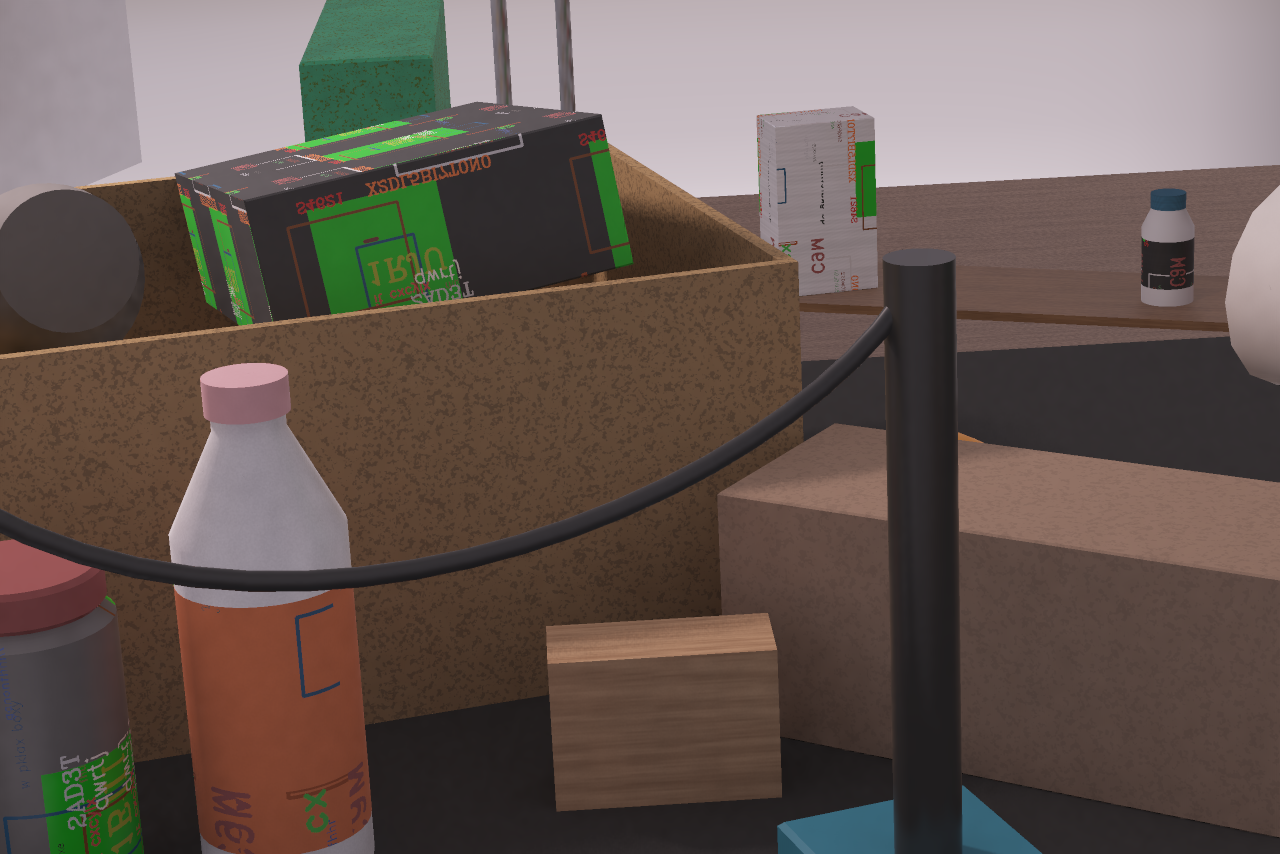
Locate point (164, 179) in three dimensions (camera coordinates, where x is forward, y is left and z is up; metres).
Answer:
(1.303, 0.229, 0.119)

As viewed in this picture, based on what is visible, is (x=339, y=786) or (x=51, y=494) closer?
(x=339, y=786)

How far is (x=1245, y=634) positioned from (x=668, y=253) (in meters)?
0.391

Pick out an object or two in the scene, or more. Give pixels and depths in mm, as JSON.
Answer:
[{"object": "bottle", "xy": [269, 645], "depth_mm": 924}, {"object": "cup", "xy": [65, 269], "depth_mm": 1150}]

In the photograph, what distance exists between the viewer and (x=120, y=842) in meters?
0.948

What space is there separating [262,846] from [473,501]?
0.188 meters

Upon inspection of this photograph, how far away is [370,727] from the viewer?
1.088 metres

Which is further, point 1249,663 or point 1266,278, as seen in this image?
point 1266,278

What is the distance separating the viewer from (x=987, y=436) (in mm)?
1412

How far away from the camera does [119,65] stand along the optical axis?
20.447 feet

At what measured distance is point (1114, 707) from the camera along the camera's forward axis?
977mm

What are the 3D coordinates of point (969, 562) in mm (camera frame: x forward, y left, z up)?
(992, -121, -50)

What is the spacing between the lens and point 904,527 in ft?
2.889

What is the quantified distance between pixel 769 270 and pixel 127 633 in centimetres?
29.2

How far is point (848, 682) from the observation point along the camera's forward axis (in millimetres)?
1035

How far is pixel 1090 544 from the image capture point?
0.969m

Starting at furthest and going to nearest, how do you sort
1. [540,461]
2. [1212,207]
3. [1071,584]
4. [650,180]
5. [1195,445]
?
[1212,207]
[1195,445]
[650,180]
[540,461]
[1071,584]

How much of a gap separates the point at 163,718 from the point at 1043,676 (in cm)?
34.5
